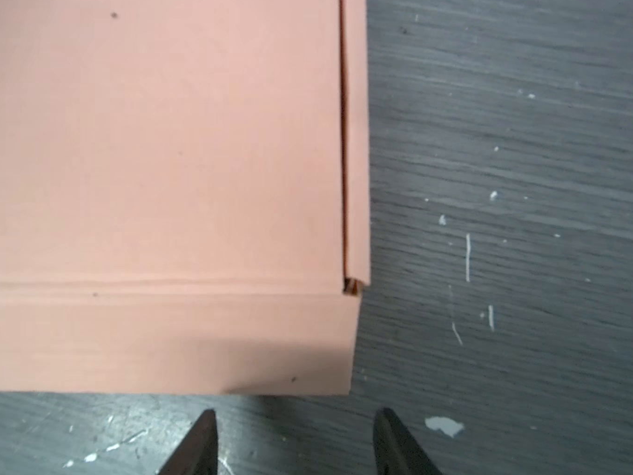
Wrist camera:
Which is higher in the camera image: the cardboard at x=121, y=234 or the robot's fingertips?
the cardboard at x=121, y=234

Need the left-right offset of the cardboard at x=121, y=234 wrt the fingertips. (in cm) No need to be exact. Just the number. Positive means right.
-5

